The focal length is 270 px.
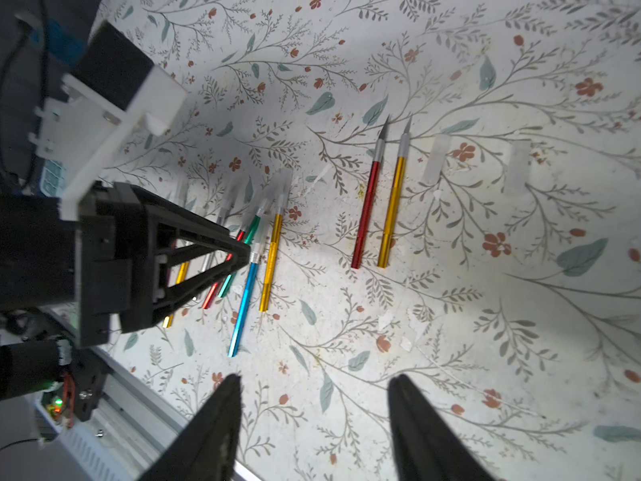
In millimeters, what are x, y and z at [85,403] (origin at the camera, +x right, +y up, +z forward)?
(-303, -196, 350)

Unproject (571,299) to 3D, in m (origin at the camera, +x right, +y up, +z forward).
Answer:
(0.173, -0.037, 0.186)

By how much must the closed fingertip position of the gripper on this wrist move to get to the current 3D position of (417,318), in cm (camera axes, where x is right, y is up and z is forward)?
(7.9, -1.0, 12.5)

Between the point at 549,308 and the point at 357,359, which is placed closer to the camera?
the point at 549,308

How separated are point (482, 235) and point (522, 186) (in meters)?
0.045

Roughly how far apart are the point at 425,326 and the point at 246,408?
0.189m

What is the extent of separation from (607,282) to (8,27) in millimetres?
876

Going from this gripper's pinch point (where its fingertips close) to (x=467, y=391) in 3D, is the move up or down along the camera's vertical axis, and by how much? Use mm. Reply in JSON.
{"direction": "down", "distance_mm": 55}

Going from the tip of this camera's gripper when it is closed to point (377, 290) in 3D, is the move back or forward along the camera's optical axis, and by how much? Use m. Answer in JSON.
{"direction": "forward", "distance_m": 0.141}

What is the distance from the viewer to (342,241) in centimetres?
25.6

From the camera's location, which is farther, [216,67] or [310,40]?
[216,67]

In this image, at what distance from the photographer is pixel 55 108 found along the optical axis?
16.3 centimetres

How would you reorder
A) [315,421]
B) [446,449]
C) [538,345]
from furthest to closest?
1. [315,421]
2. [538,345]
3. [446,449]

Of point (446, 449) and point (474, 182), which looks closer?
point (446, 449)

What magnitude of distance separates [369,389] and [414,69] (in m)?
0.272

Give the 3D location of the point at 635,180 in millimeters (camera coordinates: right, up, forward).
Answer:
(213, 38, 181)

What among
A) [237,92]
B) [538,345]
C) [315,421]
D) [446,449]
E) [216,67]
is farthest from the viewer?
[216,67]

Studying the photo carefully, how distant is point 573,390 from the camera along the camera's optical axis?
17.9cm

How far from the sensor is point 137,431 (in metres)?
0.322

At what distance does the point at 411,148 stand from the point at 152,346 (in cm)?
36.0

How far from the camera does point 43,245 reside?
0.445 feet

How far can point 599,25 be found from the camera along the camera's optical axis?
0.201 metres

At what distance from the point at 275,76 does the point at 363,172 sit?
0.537 feet

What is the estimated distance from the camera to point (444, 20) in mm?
248

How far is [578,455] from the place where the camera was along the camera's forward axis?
0.572ft

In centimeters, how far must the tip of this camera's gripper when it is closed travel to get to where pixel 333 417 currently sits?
16.9

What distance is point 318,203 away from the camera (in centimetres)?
27.2
